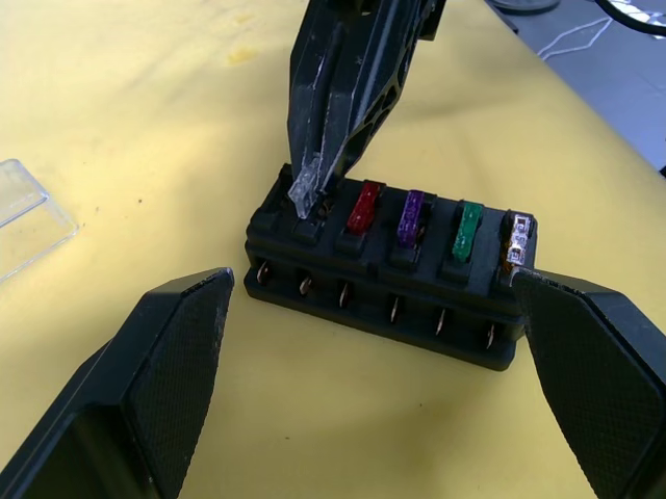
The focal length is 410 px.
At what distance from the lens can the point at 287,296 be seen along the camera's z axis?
0.15 m

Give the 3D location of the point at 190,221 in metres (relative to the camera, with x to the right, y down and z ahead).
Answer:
(-0.063, -0.012, 0.183)

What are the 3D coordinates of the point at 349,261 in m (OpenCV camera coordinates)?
(0.005, 0.004, 0.134)

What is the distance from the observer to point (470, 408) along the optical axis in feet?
0.42

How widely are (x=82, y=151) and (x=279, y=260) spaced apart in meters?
0.15

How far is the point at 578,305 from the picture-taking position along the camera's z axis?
7.5 cm

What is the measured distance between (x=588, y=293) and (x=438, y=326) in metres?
0.07

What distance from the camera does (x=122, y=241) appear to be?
17.9 centimetres

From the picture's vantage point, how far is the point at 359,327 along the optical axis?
14.6 cm

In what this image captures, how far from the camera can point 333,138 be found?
0.409ft

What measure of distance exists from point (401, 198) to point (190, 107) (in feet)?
0.51

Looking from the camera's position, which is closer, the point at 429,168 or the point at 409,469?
the point at 409,469

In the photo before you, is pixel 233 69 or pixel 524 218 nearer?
pixel 524 218

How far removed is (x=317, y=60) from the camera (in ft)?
0.41

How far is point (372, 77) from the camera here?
0.392 feet

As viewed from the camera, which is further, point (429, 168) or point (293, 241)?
point (429, 168)

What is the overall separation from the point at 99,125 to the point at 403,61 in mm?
188
